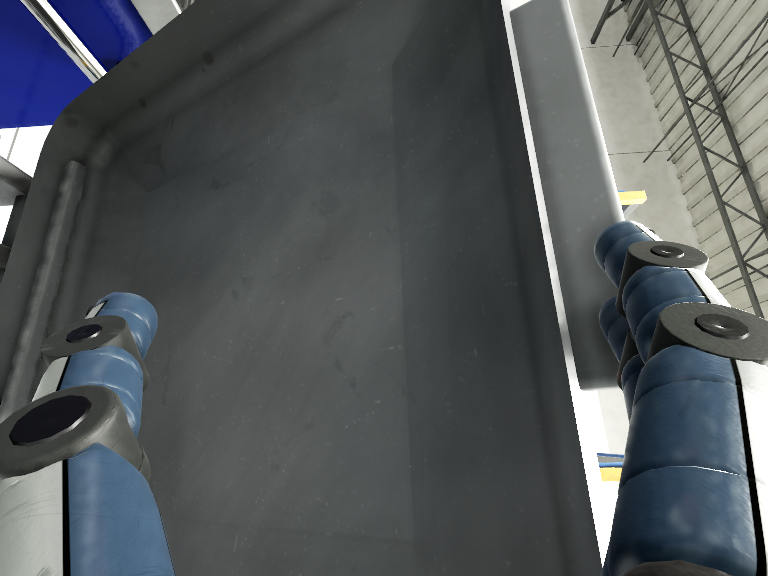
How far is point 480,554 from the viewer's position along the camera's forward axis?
0.179 m

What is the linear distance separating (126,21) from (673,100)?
13.286 metres

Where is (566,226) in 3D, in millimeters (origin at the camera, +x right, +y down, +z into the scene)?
(69, -23, 157)

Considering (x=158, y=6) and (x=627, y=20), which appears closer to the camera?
(x=158, y=6)

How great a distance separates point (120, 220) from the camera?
446 millimetres

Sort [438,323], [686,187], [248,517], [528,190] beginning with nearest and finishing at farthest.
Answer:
[528,190] → [438,323] → [248,517] → [686,187]

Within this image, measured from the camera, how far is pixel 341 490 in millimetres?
228

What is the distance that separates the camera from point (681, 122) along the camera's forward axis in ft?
33.773

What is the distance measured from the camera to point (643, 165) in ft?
34.977

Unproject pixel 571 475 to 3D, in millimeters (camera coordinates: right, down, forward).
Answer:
(71, 71, 157)

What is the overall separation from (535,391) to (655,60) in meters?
14.521

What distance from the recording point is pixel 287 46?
36.1cm

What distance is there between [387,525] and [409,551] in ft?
0.052

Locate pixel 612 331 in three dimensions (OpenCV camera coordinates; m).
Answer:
(0.066, 0.013, 0.121)

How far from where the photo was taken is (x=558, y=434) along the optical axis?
0.544 ft

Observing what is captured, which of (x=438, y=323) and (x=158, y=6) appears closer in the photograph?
(x=438, y=323)

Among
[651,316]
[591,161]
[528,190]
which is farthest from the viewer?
[528,190]

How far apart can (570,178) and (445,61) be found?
0.151 metres

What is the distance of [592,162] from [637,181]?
12.408 meters

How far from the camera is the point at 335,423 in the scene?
0.242 metres

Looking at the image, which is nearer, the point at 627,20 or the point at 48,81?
the point at 48,81

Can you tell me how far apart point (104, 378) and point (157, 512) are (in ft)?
0.116

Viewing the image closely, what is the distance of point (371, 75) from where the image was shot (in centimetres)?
31.1
